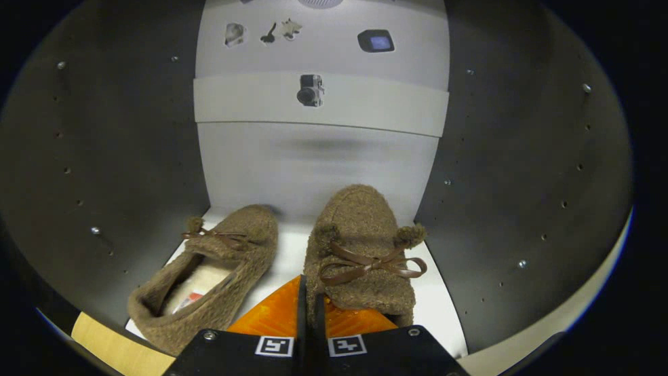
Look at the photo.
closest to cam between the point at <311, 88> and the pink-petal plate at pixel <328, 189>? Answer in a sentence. I don't see the pink-petal plate anywhere in the frame.
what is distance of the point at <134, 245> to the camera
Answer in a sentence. The distance from the camera to the point at <134, 245> is 0.149 m.
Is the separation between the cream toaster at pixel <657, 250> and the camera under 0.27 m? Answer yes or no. I can't find the cream toaster in this picture.
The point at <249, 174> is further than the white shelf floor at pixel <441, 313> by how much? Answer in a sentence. Along the viewing axis, the point at <249, 174> lies beyond the white shelf floor at pixel <441, 313> by 0.114 m.
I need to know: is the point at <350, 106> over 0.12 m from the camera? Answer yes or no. yes
